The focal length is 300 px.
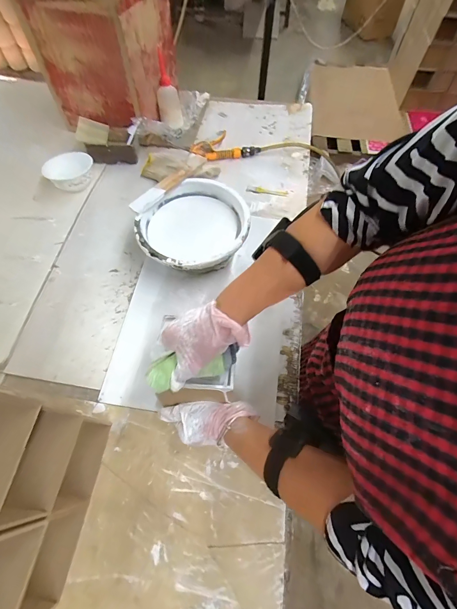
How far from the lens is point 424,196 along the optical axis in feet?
0.780

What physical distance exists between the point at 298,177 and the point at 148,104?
0.430 m

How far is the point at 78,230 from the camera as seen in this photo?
681 millimetres

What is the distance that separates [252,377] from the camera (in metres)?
0.536

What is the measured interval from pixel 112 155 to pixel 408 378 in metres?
0.825

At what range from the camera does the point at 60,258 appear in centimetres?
63.6

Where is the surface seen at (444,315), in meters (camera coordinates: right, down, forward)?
(0.140, 0.007, 0.194)

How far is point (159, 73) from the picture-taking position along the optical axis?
77.4cm

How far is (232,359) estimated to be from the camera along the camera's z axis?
1.261 ft

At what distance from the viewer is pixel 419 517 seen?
0.185 m

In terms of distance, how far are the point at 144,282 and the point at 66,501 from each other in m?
0.381

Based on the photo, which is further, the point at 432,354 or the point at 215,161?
the point at 215,161

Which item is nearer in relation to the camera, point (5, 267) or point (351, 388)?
point (351, 388)

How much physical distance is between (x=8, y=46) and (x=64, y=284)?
232.6cm

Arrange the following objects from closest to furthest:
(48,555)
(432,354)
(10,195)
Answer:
(432,354), (48,555), (10,195)

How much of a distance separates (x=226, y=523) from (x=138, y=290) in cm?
42.7

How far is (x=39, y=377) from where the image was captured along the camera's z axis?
0.531 m

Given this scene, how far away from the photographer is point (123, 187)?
75.2cm

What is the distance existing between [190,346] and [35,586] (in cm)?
38.0

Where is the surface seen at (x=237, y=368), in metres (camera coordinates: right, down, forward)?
(0.017, 0.117, 0.543)

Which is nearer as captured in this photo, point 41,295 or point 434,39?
point 41,295

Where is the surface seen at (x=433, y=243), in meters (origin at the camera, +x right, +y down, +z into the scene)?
(0.156, -0.046, 0.228)

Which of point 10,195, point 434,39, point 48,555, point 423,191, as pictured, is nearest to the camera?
point 423,191
